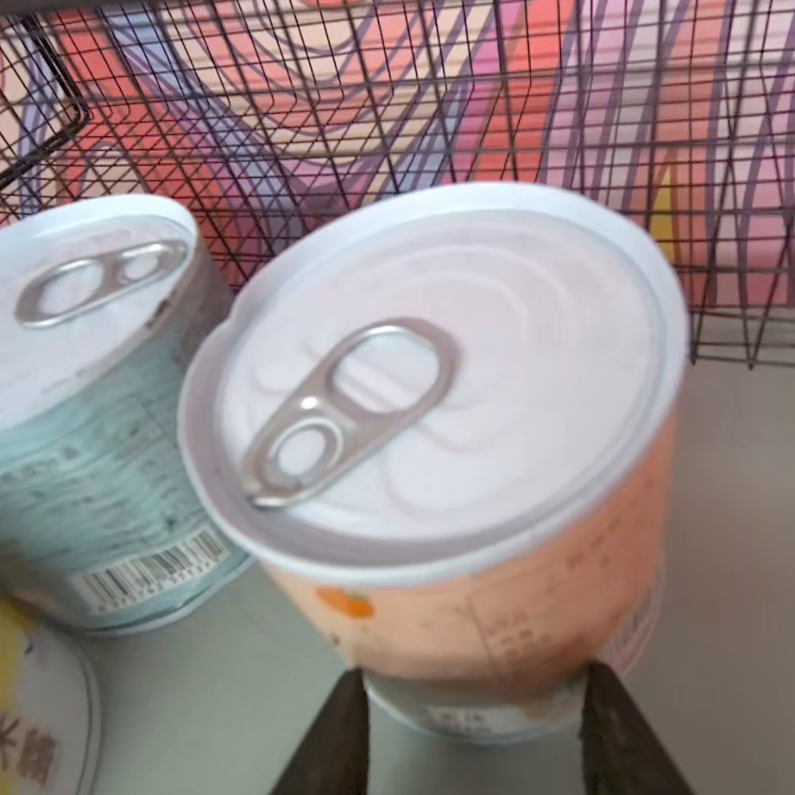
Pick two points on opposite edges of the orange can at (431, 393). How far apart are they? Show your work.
Actual span ≈ 7.8 cm
Opposite edges: (398, 679), (456, 186)
Apparent span = √((456 - 398)² + (679 - 186)²) = 496 px
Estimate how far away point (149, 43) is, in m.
0.330
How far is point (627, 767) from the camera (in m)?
0.071
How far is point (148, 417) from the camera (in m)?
0.107
